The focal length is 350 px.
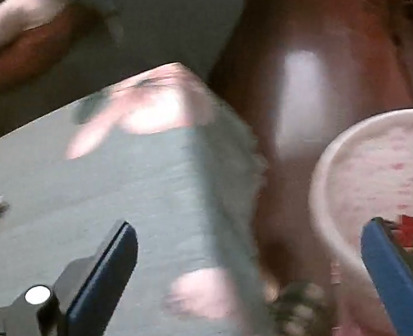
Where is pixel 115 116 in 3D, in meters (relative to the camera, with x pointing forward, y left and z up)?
(0.381, 0.104, 0.056)

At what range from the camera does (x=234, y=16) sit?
139.2 centimetres

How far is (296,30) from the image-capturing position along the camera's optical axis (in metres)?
1.579

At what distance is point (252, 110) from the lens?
124.0cm

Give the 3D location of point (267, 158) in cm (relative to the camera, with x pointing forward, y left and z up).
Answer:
(104.7, -18.9, 2.7)

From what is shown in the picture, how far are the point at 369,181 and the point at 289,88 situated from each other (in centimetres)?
92.3

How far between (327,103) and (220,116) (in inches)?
31.02

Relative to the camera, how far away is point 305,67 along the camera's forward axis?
1.325 metres

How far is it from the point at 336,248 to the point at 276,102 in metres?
1.017

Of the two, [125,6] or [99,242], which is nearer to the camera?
[99,242]

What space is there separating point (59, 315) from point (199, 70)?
3.404ft

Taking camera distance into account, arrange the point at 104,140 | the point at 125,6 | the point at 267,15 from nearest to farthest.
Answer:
the point at 104,140 < the point at 125,6 < the point at 267,15

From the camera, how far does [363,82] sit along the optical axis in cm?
114.1

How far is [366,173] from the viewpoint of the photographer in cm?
39.0

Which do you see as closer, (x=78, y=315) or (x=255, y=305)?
(x=78, y=315)

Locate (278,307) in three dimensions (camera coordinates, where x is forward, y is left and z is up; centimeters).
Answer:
(59.9, -12.8, -26.5)

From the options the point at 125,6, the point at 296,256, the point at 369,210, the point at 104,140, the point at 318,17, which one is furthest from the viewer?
the point at 318,17

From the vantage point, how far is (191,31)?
3.303 feet

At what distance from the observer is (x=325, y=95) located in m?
1.164

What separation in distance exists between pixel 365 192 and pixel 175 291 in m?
0.308

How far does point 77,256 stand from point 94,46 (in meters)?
0.499

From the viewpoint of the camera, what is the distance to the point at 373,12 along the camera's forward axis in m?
1.481

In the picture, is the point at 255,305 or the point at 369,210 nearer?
the point at 255,305
